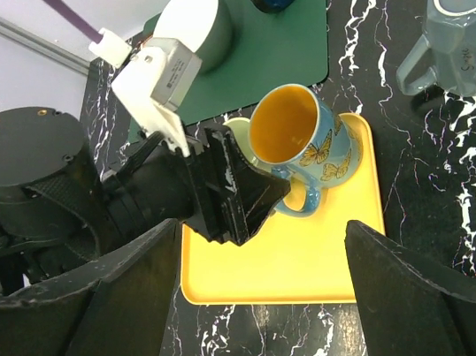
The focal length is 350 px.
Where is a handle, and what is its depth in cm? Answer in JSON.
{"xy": [410, 89], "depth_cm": 37.0}
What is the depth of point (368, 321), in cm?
11.7
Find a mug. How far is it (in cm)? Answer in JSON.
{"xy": [299, 138], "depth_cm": 40.6}
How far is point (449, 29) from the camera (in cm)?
28.2
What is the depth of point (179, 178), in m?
0.253
